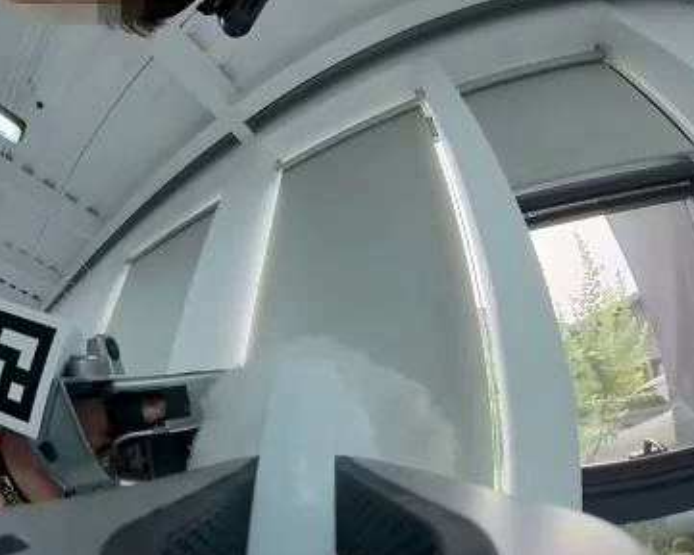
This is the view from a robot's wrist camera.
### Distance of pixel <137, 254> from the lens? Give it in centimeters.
194.5 cm.

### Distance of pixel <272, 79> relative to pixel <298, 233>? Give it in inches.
29.4 in.

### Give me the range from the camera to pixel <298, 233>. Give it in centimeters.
111.6 cm.

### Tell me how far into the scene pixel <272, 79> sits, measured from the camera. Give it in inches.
46.2 in.

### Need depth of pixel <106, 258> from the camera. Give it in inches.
85.0 in.

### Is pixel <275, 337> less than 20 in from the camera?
No.

